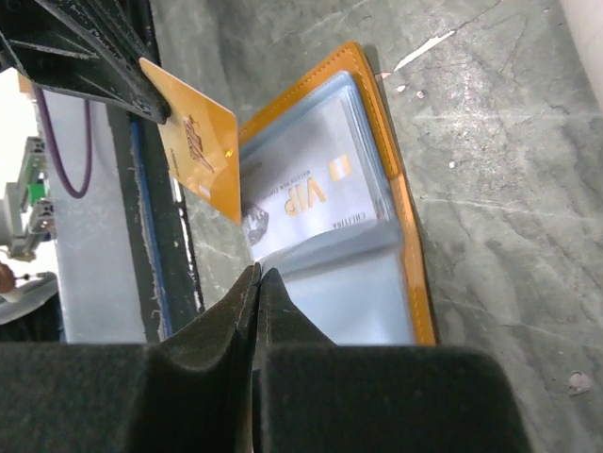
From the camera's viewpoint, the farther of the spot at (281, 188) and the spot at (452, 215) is the spot at (281, 188).
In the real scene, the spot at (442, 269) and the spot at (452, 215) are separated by 2.0 centimeters, point to point.
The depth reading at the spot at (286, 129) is 19.0 centimeters.
